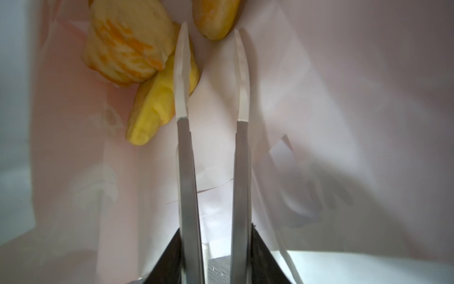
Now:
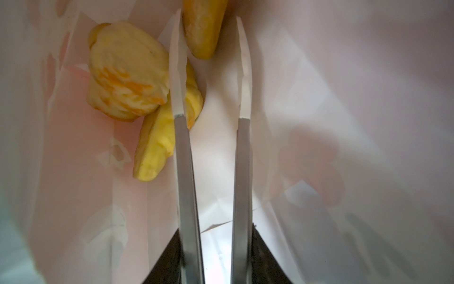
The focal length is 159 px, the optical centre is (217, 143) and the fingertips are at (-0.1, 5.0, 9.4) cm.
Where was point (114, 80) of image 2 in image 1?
[116, 35]
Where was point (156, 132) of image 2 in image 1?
[151, 97]
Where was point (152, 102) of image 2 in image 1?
[151, 65]
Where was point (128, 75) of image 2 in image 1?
[130, 31]
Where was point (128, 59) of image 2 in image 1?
[133, 15]
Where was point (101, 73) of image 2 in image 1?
[103, 26]
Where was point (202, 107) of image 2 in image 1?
[198, 81]
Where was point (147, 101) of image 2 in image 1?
[146, 64]
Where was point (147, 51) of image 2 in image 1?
[150, 11]
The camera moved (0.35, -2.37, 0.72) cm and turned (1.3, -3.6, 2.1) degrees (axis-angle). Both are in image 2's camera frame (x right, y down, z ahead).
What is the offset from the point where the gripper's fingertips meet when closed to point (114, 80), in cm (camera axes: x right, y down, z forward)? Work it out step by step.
Same point in image 1: (116, 35)
Lens distortion: small, but non-square pixels can throw off triangulation
Depth ≈ 12.6 cm
Right of the camera ≈ -8.1 cm
Down from the camera ≈ -4.7 cm
Offset = (right, down, depth) - fingertips = (-8.1, -4.7, 12.6) - (-0.1, 5.0, 9.4) = (-8.0, -9.7, 3.2) cm
Between the fingers? no
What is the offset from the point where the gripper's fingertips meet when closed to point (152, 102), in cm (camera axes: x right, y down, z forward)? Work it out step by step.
Same point in image 1: (151, 65)
Lens distortion: small, but non-square pixels can throw off triangulation
Depth ≈ 13.9 cm
Right of the camera ≈ -5.6 cm
Down from the camera ≈ -3.4 cm
Offset = (right, down, depth) - fingertips = (-5.6, -3.4, 13.9) - (-0.1, 5.0, 9.4) = (-5.5, -8.4, 4.5) cm
Between the fingers? no
